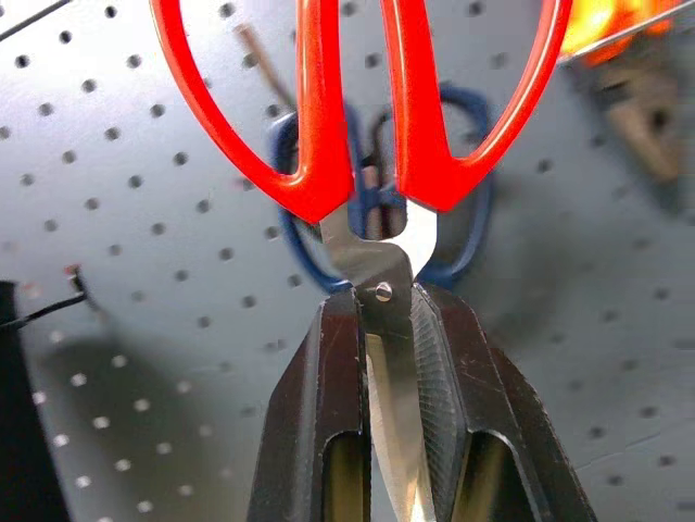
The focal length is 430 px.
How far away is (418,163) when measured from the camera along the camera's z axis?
9.1 cm

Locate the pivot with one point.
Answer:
(378, 291)

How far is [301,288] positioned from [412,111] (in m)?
0.138

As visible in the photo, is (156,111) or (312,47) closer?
(312,47)

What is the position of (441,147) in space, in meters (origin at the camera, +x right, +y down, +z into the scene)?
(0.020, -0.024, 0.091)

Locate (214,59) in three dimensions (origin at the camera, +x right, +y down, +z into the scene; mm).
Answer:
(-64, -98, 208)

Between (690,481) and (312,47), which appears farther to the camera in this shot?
(690,481)

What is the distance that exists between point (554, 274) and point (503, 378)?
0.495 feet

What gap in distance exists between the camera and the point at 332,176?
9.3cm

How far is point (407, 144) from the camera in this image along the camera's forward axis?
9.0 cm

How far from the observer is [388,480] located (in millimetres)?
108

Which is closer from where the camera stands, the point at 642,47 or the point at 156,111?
the point at 642,47

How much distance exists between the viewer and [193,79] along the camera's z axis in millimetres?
89

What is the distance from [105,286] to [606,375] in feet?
0.851

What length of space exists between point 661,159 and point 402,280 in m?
0.153

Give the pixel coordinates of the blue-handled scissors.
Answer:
(471,207)

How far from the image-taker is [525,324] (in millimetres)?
204

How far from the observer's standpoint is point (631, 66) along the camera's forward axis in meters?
0.173

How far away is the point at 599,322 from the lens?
0.662 feet
